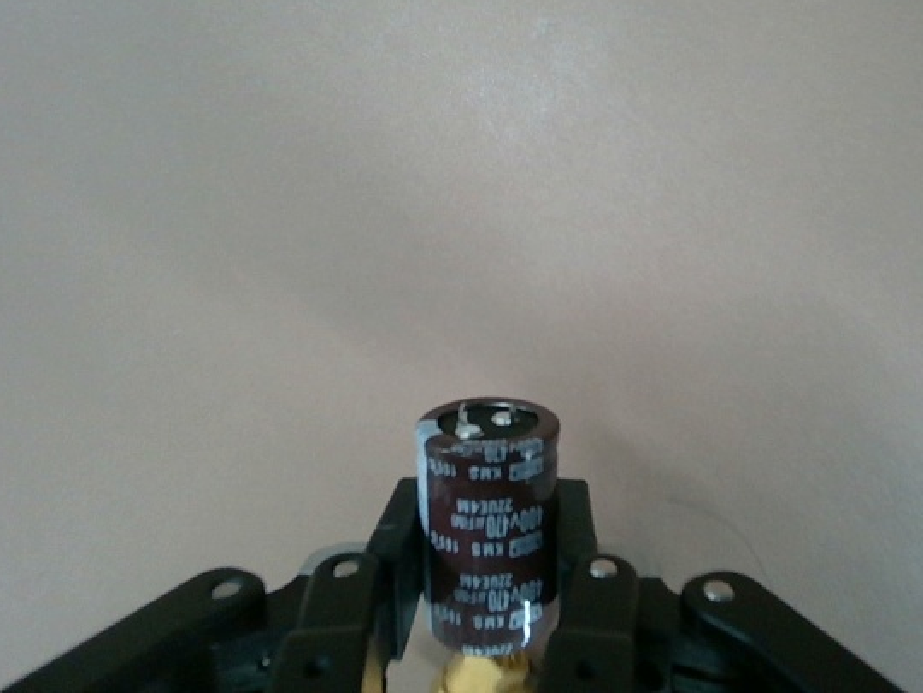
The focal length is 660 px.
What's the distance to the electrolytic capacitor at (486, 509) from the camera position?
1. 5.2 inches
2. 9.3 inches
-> 1. 5.2 inches
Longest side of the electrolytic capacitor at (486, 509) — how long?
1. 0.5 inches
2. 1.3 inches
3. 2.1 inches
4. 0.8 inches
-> 3. 2.1 inches
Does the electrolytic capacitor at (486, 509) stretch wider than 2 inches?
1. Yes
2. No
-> 2. No
